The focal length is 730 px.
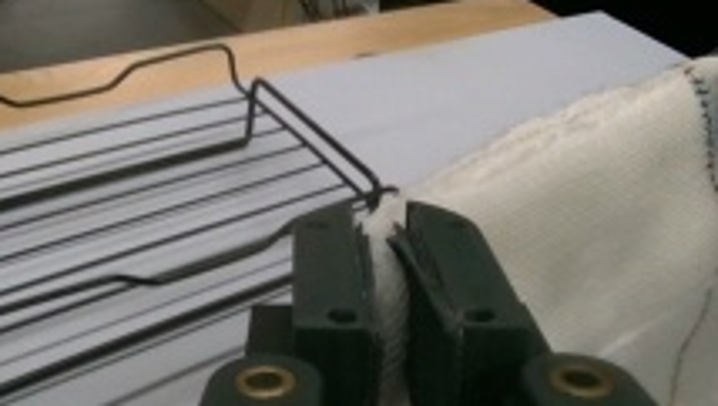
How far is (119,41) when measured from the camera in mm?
1758

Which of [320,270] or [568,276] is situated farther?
[568,276]

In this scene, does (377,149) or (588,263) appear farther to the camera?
(377,149)

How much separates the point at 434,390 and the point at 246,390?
2.5 cm

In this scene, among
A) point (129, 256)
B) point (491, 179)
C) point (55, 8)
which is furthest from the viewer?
point (55, 8)

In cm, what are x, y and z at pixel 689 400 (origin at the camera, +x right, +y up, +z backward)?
(7.8, -4.7, -17.6)

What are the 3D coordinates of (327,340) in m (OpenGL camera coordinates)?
(-0.003, -0.014, -0.076)

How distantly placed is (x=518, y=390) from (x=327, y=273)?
1.04 inches

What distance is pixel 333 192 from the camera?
15.68 inches

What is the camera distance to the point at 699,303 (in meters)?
0.17

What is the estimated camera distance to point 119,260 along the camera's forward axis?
324 mm

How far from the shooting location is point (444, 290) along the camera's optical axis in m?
0.08

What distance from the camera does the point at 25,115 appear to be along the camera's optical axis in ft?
1.41

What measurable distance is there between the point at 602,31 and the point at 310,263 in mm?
653

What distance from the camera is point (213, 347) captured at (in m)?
0.29

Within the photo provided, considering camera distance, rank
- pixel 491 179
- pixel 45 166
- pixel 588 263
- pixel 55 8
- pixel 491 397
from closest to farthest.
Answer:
1. pixel 491 397
2. pixel 491 179
3. pixel 588 263
4. pixel 45 166
5. pixel 55 8

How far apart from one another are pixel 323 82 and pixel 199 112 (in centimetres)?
10.1

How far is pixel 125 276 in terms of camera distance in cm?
31.5

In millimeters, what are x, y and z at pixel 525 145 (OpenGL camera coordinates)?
(28, 10, -126)

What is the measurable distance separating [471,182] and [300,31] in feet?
1.67

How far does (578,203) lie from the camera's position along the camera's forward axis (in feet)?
0.43

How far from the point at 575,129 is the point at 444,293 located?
63 millimetres

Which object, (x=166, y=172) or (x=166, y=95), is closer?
(x=166, y=172)
